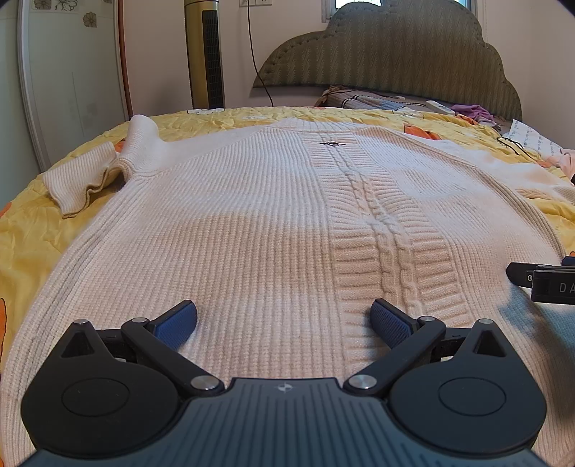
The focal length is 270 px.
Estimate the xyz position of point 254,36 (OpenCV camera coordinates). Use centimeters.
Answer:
(-14.8, -102.3, 106.5)

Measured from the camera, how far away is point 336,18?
3.323 ft

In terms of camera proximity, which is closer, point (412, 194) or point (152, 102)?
point (412, 194)

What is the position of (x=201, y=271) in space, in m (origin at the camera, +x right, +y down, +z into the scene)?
(-0.050, 0.019, 0.158)

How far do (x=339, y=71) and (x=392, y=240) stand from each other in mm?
1371

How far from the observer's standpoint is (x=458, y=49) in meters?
1.08

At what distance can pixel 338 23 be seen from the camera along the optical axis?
3.379 ft

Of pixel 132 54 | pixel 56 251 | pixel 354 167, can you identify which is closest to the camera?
pixel 56 251

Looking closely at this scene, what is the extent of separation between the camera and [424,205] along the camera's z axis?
8.42 inches

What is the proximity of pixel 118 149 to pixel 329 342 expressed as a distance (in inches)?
18.53

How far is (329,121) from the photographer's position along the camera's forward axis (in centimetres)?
46.8

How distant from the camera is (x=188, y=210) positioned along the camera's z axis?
8.27 inches

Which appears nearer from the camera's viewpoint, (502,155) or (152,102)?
(502,155)

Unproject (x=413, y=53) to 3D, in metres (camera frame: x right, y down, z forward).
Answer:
(0.726, -1.049, 1.120)

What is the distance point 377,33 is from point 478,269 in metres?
1.48

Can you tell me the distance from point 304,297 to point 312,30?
1442 mm

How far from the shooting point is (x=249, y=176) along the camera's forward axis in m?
0.26

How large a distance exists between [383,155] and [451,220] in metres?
0.16

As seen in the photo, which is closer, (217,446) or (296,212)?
(217,446)

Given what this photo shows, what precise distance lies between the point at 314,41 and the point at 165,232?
53.72 inches

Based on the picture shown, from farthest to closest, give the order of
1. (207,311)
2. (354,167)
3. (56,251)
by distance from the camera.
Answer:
(354,167) → (56,251) → (207,311)

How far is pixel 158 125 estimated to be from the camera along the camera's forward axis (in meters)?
0.53

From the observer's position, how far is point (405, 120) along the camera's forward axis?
0.57 m
